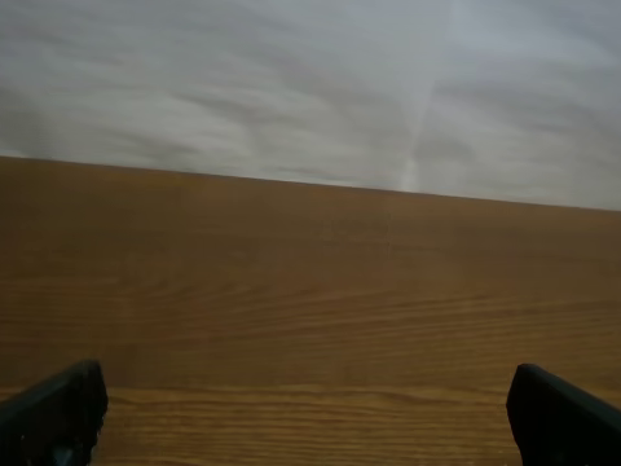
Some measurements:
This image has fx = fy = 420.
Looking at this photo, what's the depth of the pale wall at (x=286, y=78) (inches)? 23.0 in
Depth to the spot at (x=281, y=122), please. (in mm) 613 mm
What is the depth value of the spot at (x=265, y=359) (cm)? 33.5 cm
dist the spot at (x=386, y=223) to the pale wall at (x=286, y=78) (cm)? 24.4 cm
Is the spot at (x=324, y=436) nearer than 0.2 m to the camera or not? no
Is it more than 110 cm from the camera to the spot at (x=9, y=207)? no
